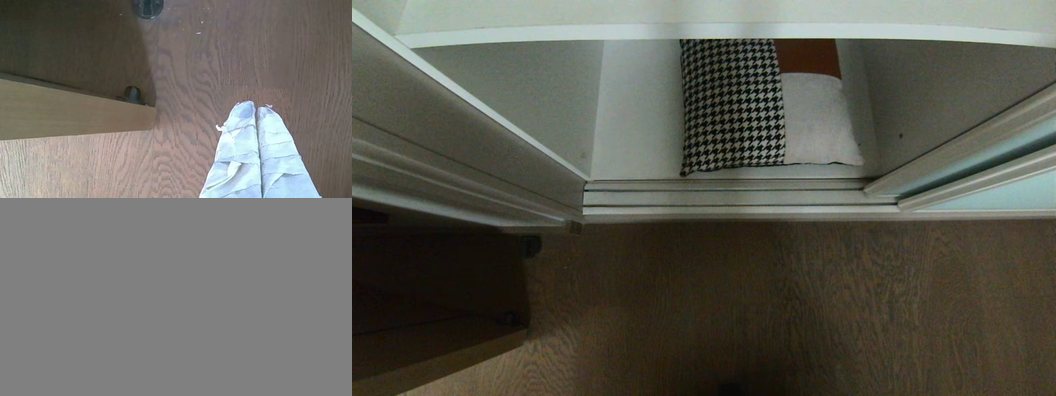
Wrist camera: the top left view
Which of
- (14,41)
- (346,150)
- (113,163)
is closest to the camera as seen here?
(346,150)

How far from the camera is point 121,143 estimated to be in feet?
2.02

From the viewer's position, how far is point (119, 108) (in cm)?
43.1

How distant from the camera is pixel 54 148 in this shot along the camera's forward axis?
0.64 meters

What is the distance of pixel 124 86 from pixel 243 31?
25.9 cm

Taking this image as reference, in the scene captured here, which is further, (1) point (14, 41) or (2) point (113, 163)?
(1) point (14, 41)

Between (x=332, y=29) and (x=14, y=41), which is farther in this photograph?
(x=14, y=41)

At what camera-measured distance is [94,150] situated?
0.62m

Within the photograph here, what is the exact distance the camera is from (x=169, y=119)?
0.61m

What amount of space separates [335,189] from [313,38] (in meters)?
0.30

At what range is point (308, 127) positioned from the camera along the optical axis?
1.829 feet

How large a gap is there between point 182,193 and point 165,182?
1.59 inches

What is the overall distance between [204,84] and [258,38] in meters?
0.14

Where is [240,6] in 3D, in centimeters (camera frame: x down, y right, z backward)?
(-18.0, 12.7, -60.2)

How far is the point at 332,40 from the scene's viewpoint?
1.847 feet

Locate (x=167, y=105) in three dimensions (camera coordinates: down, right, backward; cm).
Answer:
(1.4, -1.4, -61.0)

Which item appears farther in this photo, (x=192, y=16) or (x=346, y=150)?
(x=192, y=16)

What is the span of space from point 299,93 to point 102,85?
390mm

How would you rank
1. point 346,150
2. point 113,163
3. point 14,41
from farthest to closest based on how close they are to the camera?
point 14,41, point 113,163, point 346,150

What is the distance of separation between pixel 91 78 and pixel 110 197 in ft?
0.79

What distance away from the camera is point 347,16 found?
561mm

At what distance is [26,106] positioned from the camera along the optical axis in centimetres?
25.9

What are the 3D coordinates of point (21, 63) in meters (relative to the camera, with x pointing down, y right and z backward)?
(-0.068, -0.304, -0.672)
